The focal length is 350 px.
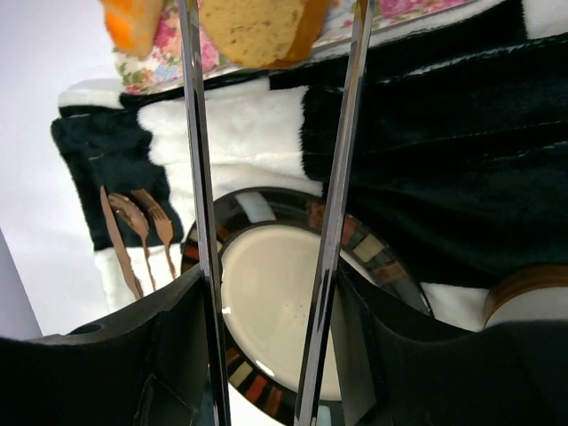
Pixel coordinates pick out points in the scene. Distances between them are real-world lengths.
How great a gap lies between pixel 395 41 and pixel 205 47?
143mm

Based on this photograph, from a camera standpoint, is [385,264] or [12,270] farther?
[12,270]

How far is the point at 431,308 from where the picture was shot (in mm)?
213

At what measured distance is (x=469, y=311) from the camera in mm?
210

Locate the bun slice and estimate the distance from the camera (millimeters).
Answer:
[256,27], 203 millimeters

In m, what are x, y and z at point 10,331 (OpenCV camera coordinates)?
(-0.501, 0.211, 0.630)

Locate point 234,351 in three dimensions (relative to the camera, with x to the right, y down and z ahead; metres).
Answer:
(-0.048, 0.128, 0.328)

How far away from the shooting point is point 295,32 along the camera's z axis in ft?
0.625

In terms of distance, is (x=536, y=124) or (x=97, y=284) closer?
(x=536, y=124)

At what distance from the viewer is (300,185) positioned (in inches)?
9.12

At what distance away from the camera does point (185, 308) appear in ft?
0.304

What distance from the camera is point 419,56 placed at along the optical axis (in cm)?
18.5

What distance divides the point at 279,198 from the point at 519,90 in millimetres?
144

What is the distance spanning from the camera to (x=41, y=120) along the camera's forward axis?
0.408 meters

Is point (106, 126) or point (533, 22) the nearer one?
point (533, 22)

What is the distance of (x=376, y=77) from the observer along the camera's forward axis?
0.649ft

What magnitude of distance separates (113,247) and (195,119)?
330 millimetres

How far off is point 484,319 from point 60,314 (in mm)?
596
